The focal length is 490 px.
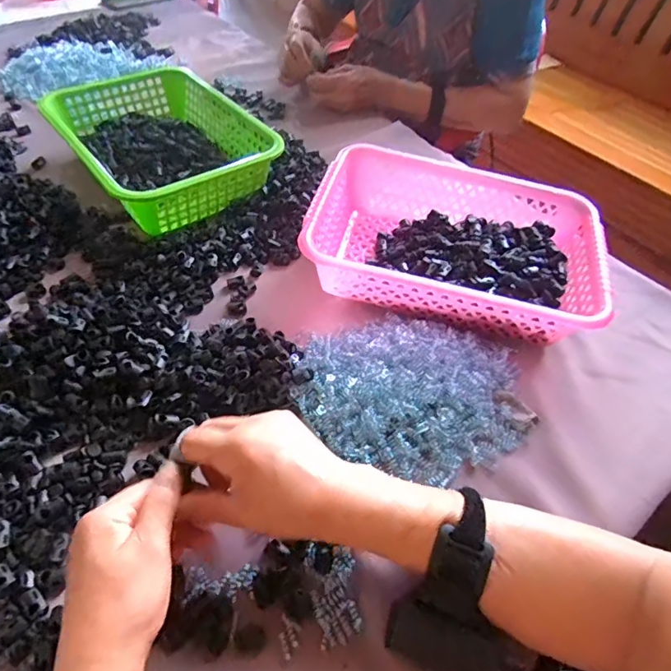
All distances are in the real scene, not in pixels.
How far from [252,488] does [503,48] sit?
2.942ft

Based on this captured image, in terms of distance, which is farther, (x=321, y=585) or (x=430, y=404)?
(x=430, y=404)

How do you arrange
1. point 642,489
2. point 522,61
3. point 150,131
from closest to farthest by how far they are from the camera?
point 642,489 < point 150,131 < point 522,61

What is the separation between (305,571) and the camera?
35.7 cm

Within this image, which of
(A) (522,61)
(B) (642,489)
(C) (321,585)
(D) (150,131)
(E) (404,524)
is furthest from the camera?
(A) (522,61)

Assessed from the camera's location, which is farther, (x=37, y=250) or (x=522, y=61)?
(x=522, y=61)

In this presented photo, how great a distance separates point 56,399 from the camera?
1.372 ft

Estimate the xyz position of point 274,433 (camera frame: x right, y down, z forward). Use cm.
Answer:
(-4.2, 6.7, 33.4)

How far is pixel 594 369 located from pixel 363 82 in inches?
24.38

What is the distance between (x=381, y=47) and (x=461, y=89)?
0.591ft

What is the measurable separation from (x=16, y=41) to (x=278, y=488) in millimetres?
1130

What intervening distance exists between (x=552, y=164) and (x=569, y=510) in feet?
3.84

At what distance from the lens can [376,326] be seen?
51.1 cm

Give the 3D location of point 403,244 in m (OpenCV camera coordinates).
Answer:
(0.080, -0.108, 0.577)

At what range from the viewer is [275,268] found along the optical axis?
576 millimetres

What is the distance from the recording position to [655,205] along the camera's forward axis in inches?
46.14

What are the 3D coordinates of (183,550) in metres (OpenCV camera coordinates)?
(-0.113, 0.159, 0.363)

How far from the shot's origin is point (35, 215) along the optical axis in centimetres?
57.6

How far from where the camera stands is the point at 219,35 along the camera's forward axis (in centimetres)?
108.2

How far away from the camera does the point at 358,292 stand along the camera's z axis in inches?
20.30

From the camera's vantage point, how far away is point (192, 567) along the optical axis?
0.35 m

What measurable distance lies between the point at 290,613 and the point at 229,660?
47mm

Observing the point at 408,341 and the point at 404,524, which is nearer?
the point at 404,524
